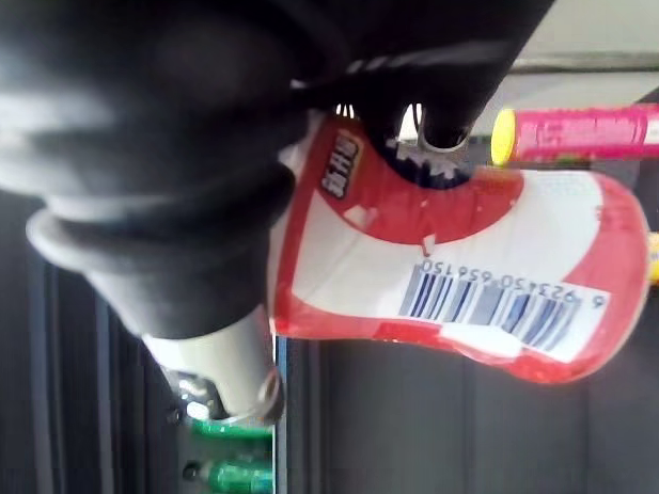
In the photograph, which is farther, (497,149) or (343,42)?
(497,149)

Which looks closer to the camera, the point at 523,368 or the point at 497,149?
the point at 523,368

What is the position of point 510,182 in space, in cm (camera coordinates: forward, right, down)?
(9.0, 4.9, -1.7)

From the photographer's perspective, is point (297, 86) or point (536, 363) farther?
point (536, 363)

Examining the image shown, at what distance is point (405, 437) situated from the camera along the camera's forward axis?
0.573 m

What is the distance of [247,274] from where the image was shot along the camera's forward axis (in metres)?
0.067

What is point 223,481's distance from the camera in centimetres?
57.3

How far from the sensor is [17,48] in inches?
1.41

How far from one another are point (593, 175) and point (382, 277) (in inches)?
2.61

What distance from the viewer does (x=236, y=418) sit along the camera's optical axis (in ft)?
0.284

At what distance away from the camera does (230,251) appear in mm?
60

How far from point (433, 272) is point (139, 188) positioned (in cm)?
7.0

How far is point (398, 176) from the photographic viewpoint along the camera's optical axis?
0.090m

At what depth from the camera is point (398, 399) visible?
0.577m

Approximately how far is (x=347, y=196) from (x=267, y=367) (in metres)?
0.051

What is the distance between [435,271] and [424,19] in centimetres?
5.6

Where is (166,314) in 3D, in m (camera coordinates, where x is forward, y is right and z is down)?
(0.064, -0.033, 0.014)
